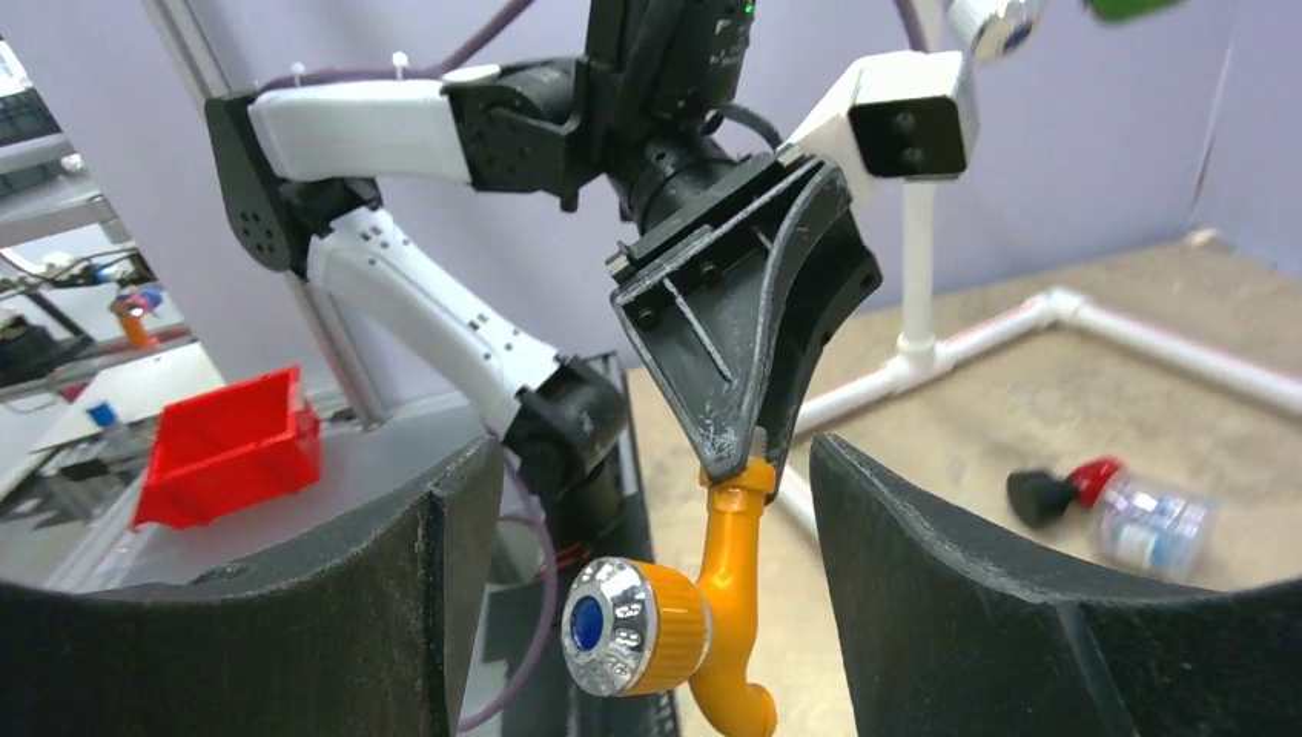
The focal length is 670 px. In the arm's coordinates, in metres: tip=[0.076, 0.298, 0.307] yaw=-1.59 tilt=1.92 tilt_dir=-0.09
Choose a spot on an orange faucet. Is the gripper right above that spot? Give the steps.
Orange faucet: at (730, 568)
Going straight down, the gripper lands: below the picture
Error right in the picture ≈ 0.007 m
Error up in the picture ≈ 0.036 m
Picture right, in the arm's axes = (cos(yaw), sin(yaw)) = (cos(-1.59), sin(-1.59)) = (-0.019, -1.000)
Picture up, in the arm's axes = (-sin(yaw), cos(yaw)) = (1.000, -0.019)
Move = error right × picture right + error up × picture up = 0.007 × (-0.019, -1.000) + 0.036 × (1.000, -0.019) = (0.036, -0.008) m
Target = tip + move = (0.076, 0.298) + (0.036, -0.008) = (0.112, 0.290) m
Length of the move = √(0.036² + (-0.008)²) = 0.037 m
Lined up (within 0.02 m)? 0.037 ≥ 0.02, so no
